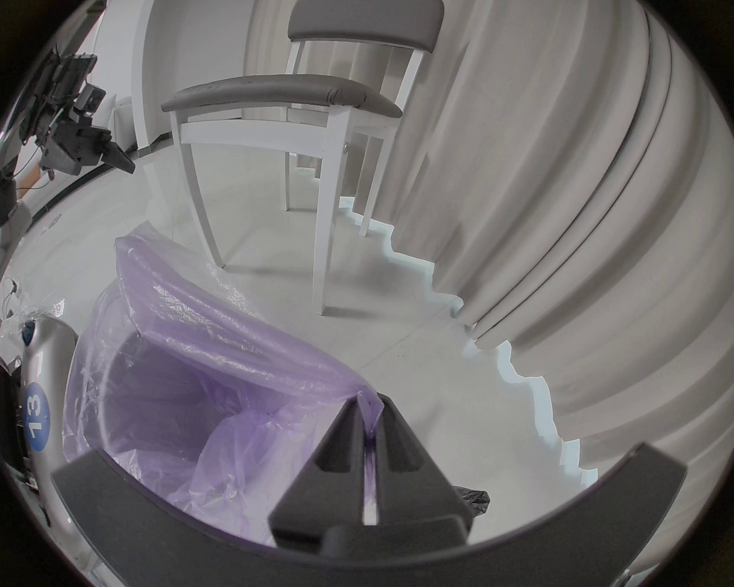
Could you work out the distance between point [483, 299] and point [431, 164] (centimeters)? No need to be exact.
37 cm
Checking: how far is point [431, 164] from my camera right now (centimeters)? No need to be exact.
44 cm.
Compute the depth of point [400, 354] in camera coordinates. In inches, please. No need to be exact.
It's about 18 in away.
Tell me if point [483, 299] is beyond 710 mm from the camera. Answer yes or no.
No.
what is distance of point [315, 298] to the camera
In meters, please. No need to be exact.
Roughly 0.44 m.
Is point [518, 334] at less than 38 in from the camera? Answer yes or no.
Yes.
